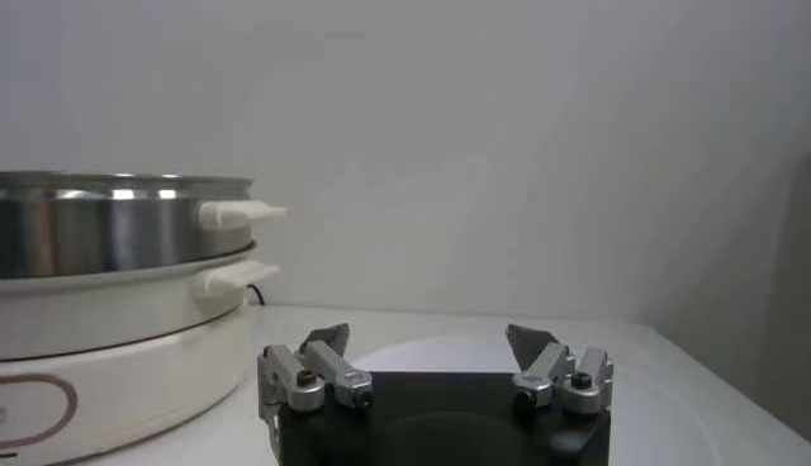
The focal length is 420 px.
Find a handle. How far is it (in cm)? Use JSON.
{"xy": [223, 214], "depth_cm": 35.8}
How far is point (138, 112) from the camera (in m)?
0.74
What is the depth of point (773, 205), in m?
0.64
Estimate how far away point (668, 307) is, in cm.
68.2
